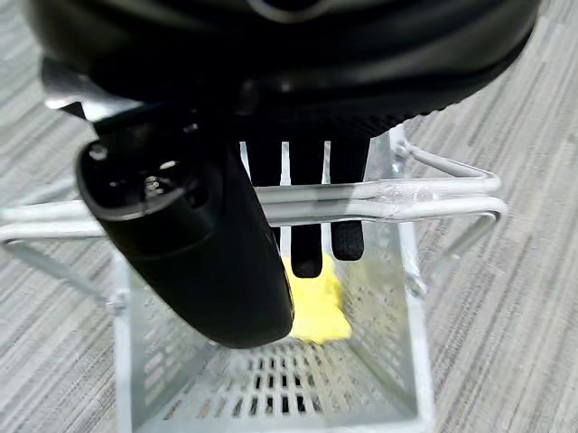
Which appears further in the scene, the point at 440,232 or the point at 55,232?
the point at 440,232

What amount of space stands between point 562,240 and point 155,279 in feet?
2.91

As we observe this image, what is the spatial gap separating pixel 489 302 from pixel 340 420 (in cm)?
51.6

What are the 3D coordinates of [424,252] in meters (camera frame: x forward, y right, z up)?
(0.630, 0.314, -0.062)

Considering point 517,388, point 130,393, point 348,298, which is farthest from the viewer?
point 517,388

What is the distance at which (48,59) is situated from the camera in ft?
0.16

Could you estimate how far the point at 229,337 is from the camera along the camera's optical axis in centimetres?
9.1

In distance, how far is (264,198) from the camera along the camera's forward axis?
0.334 ft

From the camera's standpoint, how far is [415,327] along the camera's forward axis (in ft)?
0.75

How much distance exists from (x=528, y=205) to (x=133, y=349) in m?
0.87

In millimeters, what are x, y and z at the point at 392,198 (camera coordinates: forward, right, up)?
(107, 41, 11)

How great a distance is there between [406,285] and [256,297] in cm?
18.4

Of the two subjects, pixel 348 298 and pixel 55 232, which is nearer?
pixel 55 232

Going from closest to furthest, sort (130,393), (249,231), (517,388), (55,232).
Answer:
(249,231), (55,232), (130,393), (517,388)

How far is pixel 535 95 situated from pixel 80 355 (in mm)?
1379

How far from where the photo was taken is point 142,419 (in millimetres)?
222

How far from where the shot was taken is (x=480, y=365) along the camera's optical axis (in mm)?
543

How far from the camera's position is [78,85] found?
0.168 feet

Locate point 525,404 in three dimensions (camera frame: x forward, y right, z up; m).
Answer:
(0.516, 0.454, -0.345)

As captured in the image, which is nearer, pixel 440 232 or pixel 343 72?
pixel 343 72

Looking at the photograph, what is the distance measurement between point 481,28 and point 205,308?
0.278 feet

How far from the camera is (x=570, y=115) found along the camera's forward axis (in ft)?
2.59

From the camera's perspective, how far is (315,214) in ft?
0.33
